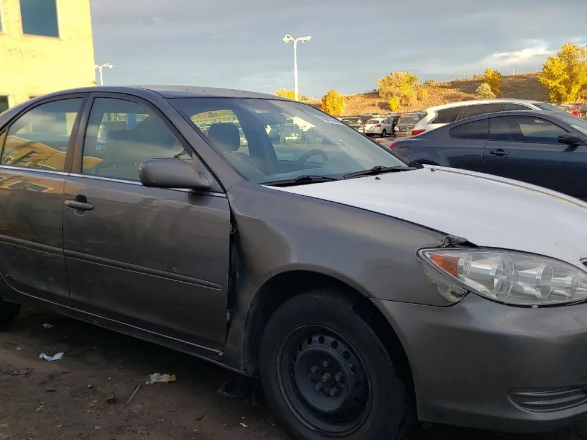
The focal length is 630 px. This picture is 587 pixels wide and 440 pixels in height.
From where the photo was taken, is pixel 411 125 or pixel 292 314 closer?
pixel 292 314

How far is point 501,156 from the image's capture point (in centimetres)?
874

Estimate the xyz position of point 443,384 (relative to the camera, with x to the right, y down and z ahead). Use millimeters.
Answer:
(575, 630, 2386)

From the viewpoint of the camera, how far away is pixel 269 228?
2798 millimetres

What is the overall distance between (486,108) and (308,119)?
9292 mm

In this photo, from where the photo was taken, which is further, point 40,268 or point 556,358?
point 40,268

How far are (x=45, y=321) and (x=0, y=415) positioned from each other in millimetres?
1624

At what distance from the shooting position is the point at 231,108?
11.9ft

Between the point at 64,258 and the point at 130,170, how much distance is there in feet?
2.32

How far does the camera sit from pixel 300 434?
111 inches

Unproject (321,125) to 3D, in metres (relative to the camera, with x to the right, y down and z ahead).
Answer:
(0.18, -0.60, 4.01)

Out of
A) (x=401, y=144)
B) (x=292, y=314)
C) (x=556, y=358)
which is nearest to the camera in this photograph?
(x=556, y=358)

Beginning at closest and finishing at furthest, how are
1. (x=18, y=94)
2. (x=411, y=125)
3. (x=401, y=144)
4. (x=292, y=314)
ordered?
(x=292, y=314) < (x=401, y=144) < (x=18, y=94) < (x=411, y=125)

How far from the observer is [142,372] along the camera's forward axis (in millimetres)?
3814

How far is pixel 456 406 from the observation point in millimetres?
2391

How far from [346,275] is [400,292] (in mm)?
235

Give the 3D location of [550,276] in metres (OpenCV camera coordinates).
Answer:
(0.97, 0.22, 2.38)

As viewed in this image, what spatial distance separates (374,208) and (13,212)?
2474 mm

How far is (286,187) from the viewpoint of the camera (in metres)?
2.98

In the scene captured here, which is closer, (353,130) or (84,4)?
(353,130)

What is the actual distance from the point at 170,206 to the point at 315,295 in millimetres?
929

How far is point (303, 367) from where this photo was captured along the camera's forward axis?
2797mm

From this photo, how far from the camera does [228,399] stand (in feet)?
11.2
